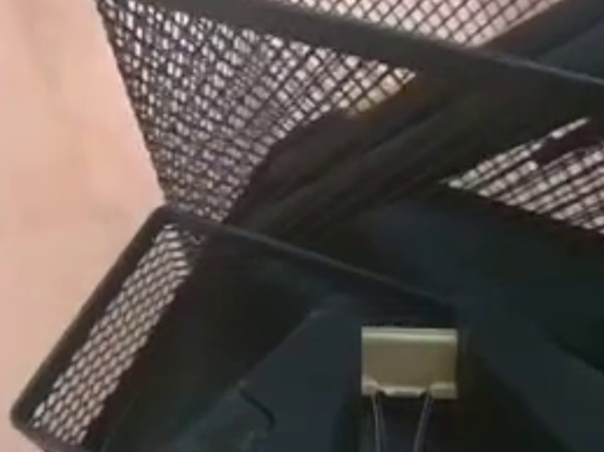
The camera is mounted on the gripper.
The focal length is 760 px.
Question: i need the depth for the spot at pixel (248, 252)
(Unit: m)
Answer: That's 0.169 meters.

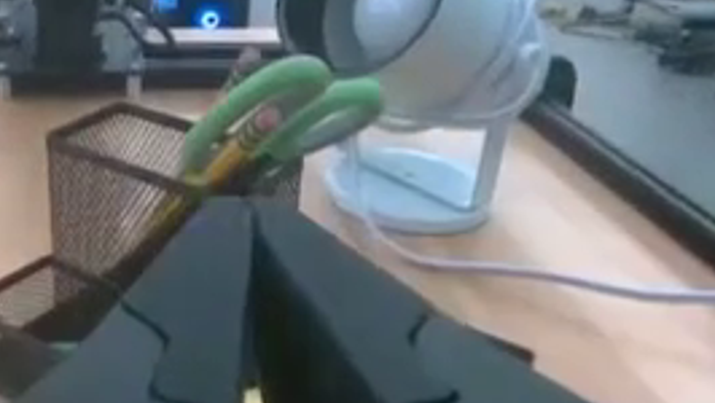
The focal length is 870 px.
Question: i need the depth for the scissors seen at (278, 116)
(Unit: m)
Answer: That's 0.310 meters.

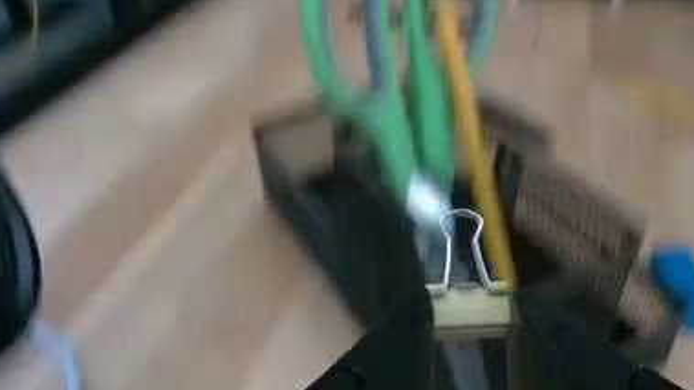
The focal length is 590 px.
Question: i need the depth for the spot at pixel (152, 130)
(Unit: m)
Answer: That's 0.433 meters.

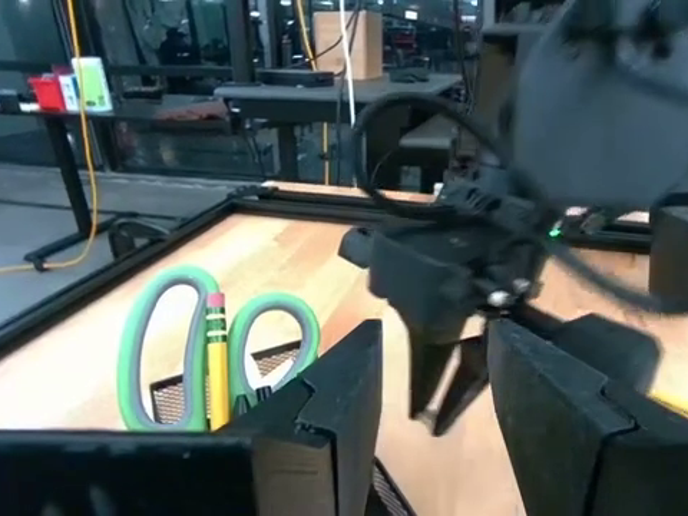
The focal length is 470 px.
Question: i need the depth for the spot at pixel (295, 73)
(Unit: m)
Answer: That's 1.092 meters.

